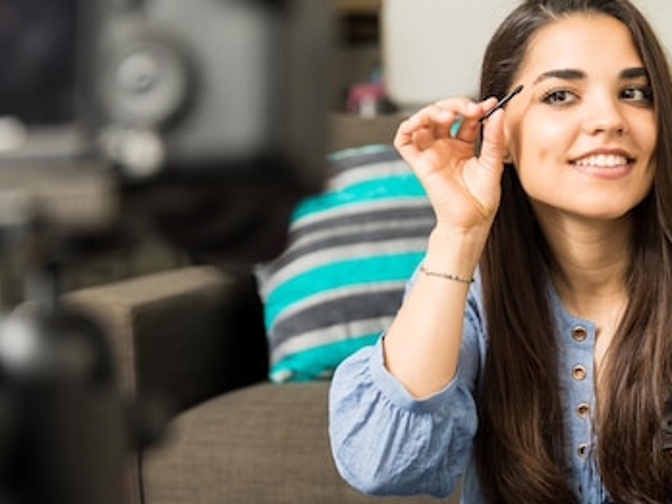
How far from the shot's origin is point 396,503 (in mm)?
1695

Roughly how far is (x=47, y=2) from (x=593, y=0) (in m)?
1.01

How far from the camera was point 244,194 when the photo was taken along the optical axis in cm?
38

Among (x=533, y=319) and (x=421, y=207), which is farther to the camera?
(x=421, y=207)

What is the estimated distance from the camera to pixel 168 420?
1.41 feet

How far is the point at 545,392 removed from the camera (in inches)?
50.8

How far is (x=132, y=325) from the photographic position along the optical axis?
1807mm

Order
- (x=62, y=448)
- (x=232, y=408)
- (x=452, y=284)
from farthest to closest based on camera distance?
(x=232, y=408), (x=452, y=284), (x=62, y=448)

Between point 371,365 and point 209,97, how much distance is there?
2.80ft

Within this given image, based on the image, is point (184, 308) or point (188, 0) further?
point (184, 308)

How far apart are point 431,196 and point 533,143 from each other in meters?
0.16

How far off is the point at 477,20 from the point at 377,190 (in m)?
3.67

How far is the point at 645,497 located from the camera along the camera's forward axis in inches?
48.1

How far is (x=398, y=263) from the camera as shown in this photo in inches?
78.5

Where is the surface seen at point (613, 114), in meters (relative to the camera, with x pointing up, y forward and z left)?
(0.13, 1.24, -0.27)

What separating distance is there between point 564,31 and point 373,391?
1.35 feet

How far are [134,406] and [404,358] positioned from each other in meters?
0.78

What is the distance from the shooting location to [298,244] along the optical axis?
6.79 ft

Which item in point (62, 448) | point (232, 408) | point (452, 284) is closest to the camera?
point (62, 448)

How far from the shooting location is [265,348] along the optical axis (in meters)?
2.19

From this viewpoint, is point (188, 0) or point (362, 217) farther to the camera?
point (362, 217)

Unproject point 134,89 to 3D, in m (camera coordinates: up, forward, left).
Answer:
(0.05, 0.37, 0.06)

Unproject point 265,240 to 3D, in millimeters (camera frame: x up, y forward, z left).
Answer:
(4, 405, 22)
